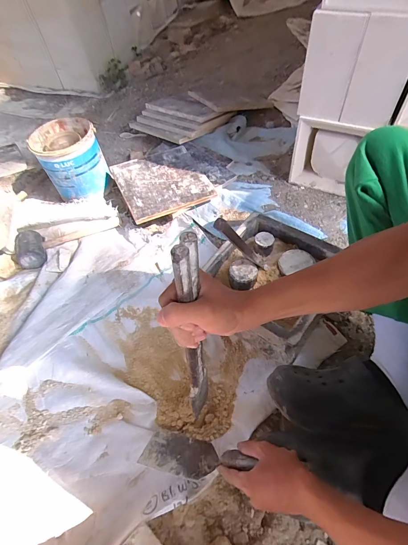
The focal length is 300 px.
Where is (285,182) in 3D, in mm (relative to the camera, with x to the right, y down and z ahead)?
(244, -271, 898)

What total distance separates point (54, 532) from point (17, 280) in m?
0.543

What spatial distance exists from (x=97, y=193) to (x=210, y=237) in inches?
14.61

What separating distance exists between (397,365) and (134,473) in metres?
0.475

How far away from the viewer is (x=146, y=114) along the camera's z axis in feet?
3.317

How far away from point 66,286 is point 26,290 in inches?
5.07

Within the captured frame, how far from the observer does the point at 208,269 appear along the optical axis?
2.056 ft

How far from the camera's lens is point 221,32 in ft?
5.454

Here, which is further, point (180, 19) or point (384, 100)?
point (180, 19)

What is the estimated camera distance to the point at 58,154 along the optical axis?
2.519 feet

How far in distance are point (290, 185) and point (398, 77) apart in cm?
34.5

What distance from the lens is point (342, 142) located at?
747 millimetres

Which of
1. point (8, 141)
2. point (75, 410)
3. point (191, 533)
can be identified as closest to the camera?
point (191, 533)

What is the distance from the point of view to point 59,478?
1.719 feet

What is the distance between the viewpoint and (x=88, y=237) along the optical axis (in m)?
0.835

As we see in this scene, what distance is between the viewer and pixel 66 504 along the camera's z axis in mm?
503

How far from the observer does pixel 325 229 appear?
79.9 cm

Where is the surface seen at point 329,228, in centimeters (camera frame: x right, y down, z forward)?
(33.5, -11.7, 79.9)

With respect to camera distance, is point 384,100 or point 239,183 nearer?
point 384,100

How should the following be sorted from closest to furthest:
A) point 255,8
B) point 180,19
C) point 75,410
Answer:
1. point 75,410
2. point 180,19
3. point 255,8

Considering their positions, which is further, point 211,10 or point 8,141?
point 211,10

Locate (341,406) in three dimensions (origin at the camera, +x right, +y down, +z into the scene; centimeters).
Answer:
(21.1, 20.6, 46.0)

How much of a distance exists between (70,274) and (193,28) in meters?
1.567
